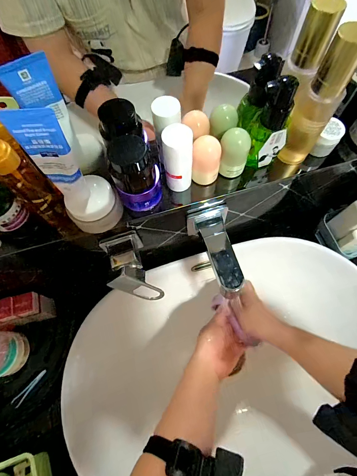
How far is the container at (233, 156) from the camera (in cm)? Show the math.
Opposite edges: (235, 127), (233, 178)
Physical size ≈ 6.6 cm
Size in pixels = √((235 − 233)² + (178 − 127)²) = 51 px
Focal length ≈ 260 px
Depth = focal length × physical size / size in pixels = 260 × 6.6 / 51 = 33.6 cm
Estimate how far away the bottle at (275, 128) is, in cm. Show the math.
Opposite edges: (281, 76), (259, 168)
Physical size ≈ 11.5 cm
Size in pixels = √((281 − 259)² + (168 − 76)²) = 95 px
Depth = focal length × physical size / size in pixels = 260 × 11.5 / 95 = 31.5 cm
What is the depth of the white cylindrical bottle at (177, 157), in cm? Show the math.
Opposite edges: (177, 123), (177, 192)
Physical size ≈ 8.4 cm
Size in pixels = 192 − 123 = 69 px
Depth = focal length × physical size / size in pixels = 260 × 8.4 / 69 = 31.7 cm
